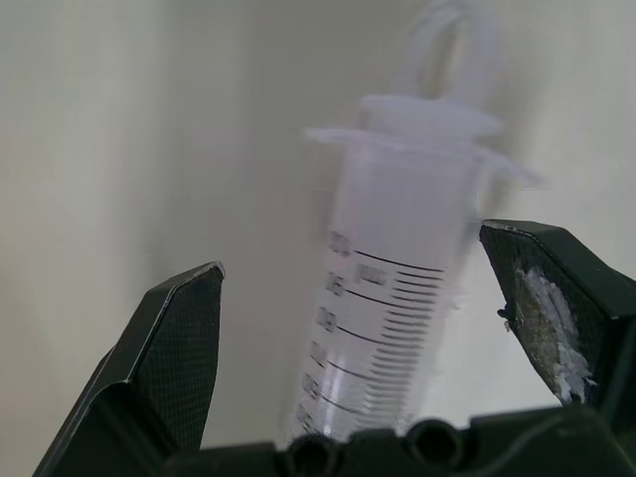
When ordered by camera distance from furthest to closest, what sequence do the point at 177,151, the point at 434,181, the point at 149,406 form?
the point at 177,151
the point at 434,181
the point at 149,406

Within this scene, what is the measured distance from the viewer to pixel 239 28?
4.40 inches

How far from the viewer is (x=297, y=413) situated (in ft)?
0.343

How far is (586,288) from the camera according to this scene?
6.2 centimetres

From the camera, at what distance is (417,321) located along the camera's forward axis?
9.1cm

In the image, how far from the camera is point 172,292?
7.7 cm

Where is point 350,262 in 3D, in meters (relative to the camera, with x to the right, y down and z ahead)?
(0.009, 0.006, 0.090)

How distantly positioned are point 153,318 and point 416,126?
6.7cm

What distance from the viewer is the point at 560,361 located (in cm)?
6.9

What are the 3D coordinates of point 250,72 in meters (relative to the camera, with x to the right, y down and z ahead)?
(-0.018, -0.048, 0.113)

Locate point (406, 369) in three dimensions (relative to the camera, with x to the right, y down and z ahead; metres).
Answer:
(0.023, 0.032, 0.095)

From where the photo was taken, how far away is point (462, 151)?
0.296 ft

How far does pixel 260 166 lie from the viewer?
0.381ft

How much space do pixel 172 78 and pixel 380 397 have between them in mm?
108

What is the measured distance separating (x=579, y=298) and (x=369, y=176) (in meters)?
0.046

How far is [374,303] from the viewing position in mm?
90

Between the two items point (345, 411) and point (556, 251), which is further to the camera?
point (345, 411)

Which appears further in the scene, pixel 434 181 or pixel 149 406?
pixel 434 181

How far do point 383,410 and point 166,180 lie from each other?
0.092 meters

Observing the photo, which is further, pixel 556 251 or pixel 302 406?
pixel 302 406

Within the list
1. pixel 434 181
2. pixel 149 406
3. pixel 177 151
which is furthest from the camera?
pixel 177 151
